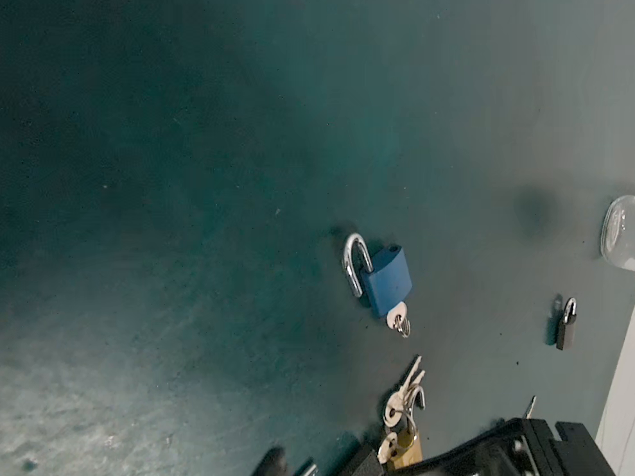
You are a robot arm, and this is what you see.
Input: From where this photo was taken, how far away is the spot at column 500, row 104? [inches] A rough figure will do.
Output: The depth is 10 in.
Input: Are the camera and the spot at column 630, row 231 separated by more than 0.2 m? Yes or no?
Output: Yes
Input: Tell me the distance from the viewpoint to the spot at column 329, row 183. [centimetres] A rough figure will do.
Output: The camera is 18 cm from the spot at column 329, row 183.
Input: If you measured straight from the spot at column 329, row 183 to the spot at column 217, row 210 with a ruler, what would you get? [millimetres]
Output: approx 50 mm
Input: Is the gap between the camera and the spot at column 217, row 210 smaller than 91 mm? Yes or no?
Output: No
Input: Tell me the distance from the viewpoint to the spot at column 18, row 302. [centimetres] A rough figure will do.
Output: It's 12 cm away.
